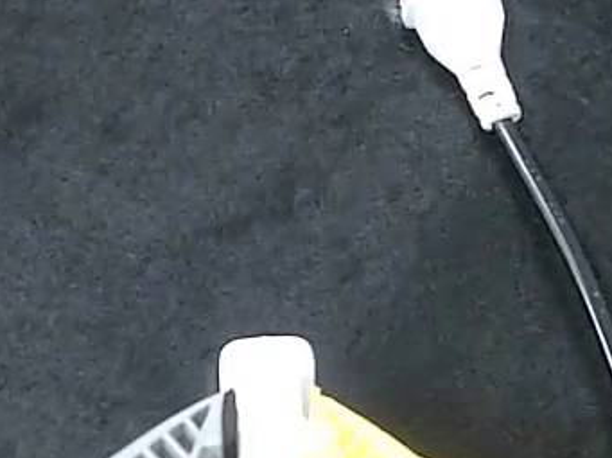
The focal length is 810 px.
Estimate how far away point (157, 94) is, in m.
0.205
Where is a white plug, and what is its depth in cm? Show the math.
Location: (454, 9)
Endpoints: (418, 35), (503, 24)
Size in the image = √((503 - 418)² + (35 - 24)²) = 86 px
Physical size ≈ 2.0 cm
Distance from the camera = focal length · physical size / size in the image = 810 · 2.0 / 86 = 18.8 cm
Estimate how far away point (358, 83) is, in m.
0.204
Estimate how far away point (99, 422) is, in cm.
18.4
